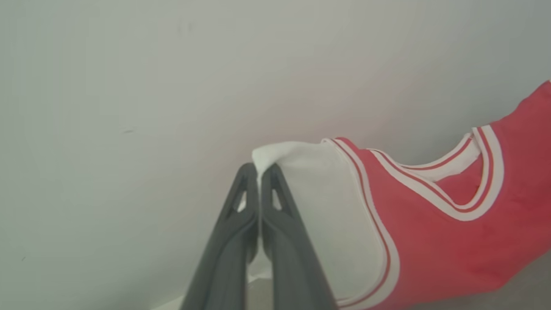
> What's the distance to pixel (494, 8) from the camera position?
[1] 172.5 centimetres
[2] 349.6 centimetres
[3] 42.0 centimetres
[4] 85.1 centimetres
[3] 42.0 centimetres
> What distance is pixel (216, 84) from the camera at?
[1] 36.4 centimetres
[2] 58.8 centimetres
[1] 36.4 centimetres
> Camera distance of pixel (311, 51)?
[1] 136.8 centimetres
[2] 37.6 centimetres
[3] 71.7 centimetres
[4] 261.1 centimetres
[2] 37.6 centimetres
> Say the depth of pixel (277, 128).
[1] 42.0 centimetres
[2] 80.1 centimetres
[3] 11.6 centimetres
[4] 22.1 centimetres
[1] 42.0 centimetres
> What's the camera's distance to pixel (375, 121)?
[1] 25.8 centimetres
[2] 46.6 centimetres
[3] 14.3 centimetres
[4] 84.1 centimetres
[2] 46.6 centimetres
